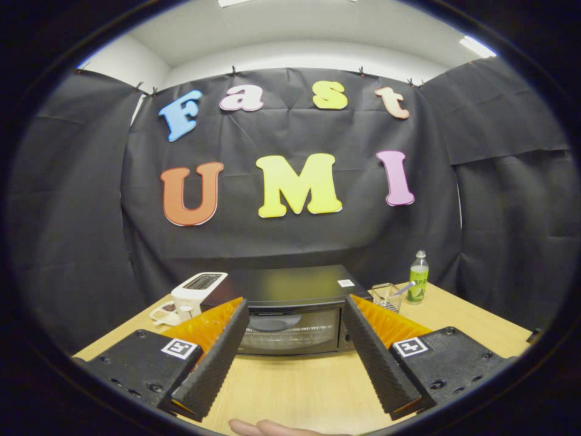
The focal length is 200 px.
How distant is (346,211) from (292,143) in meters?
0.419

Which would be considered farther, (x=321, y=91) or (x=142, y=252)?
(x=321, y=91)

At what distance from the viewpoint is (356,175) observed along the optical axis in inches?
32.58

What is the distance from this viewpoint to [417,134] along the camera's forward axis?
2.685ft

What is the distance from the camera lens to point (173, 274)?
28.73 inches

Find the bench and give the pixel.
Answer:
[304, 388]

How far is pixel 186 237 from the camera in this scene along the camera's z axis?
0.747 m

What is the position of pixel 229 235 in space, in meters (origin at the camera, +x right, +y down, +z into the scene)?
(-0.242, 0.080, 0.759)

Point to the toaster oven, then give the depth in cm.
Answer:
[292, 311], 28.8 cm

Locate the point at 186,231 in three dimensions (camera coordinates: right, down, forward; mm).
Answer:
(-436, 58, 752)

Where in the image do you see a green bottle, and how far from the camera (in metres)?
(419, 278), 0.448 metres

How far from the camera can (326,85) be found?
86.9 cm

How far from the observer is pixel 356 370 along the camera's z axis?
258mm

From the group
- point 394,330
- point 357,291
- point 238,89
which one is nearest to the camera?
point 394,330

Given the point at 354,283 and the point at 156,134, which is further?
the point at 156,134

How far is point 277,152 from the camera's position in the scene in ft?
2.732

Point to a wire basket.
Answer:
[385,296]

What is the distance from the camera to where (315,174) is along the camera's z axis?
2.716 feet

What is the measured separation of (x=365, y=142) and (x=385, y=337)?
3.144ft

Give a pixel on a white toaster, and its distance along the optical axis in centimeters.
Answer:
(198, 290), 42.7 centimeters

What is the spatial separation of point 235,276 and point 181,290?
151mm

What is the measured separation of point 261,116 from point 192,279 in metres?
0.848
